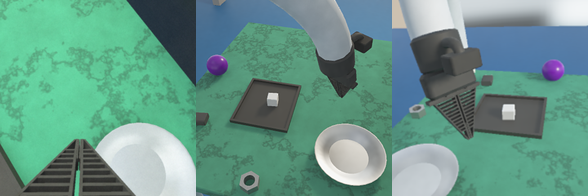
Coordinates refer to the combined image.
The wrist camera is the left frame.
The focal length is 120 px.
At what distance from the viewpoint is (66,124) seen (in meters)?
0.212

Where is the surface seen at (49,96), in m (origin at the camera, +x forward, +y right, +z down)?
(0.216, -0.088, -0.002)

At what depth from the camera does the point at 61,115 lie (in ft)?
0.701

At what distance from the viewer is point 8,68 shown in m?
0.215

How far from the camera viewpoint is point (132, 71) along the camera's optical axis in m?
0.242

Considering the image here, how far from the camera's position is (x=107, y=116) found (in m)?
0.224

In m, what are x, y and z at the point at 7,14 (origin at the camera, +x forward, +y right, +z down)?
(0.231, -0.181, -0.167)

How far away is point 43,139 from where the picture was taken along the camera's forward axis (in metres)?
0.204

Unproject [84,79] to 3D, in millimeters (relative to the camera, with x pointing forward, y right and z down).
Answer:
(229, -25, -34)

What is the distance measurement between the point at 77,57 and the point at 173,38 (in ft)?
0.828

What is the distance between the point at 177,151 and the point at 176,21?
0.275 metres

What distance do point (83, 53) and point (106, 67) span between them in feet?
0.171

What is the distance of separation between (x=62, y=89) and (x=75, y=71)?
41 millimetres

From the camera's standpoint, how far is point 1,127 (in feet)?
0.649

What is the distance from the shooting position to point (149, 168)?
21.5 cm

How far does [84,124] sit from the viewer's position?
216 mm

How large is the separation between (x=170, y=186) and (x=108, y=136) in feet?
0.420
